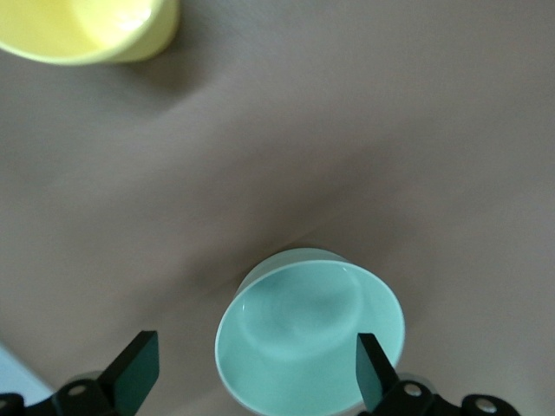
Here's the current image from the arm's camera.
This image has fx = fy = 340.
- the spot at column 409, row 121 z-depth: 216 mm
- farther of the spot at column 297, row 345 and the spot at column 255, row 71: the spot at column 297, row 345
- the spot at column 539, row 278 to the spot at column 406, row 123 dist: 178 mm
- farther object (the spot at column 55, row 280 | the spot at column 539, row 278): the spot at column 539, row 278
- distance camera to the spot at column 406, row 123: 216 mm
